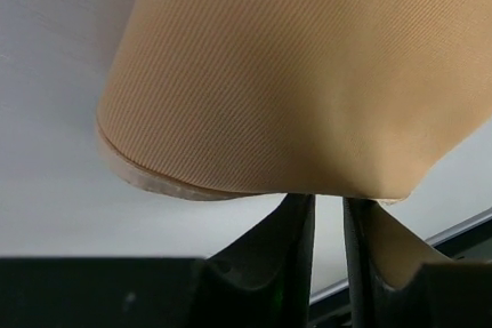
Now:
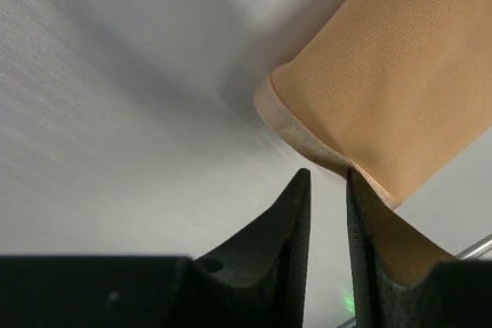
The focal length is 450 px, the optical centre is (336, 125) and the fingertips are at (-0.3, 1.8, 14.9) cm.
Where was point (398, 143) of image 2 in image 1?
[368, 146]
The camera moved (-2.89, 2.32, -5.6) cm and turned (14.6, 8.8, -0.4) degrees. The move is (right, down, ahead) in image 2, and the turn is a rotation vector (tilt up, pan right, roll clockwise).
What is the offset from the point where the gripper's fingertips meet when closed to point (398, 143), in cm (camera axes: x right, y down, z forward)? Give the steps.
Same point in image 1: (368, 146)
Lens distortion: small
With the camera's turn undone = (368, 146) rotated by (-14.6, -8.8, 0.4) degrees = (298, 265)
Shift in y = 265 - 143 = 122 px
Pixels from centre = 265 - 125 = 140 px
Depth = (focal length * move down - pixels from centre * move ahead) / shift = (450 * 2.32 - 140 * (-5.6)) / 122 = (1044 - (-784)) / 122 = 1828 / 122 = 15.0 cm
Right of the camera = (x - centre x) * depth / focal length = (398 - 336) * 15.0 / 450 = 2.1 cm
Down from the camera = (y - centre y) * depth / focal length = (143 - 125) * 15.0 / 450 = 0.6 cm
From the fingertips = (right, down, depth) - fingertips = (2.1, 0.6, 15.0) - (-0.3, 1.8, 14.9) = (2.4, -1.2, 0.1) cm
If I closed now, would that point be between the fingertips? maybe
